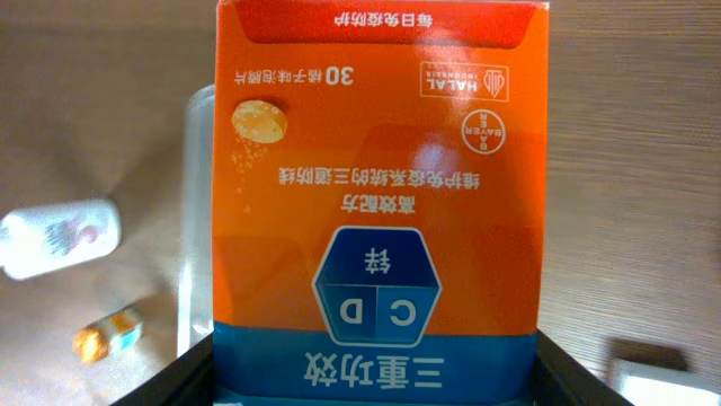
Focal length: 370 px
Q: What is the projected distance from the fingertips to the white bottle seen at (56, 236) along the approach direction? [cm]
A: It's 22.8 centimeters.
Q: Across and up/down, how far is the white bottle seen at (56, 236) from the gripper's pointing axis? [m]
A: Move the gripper 0.290 meters left and 0.103 meters down.
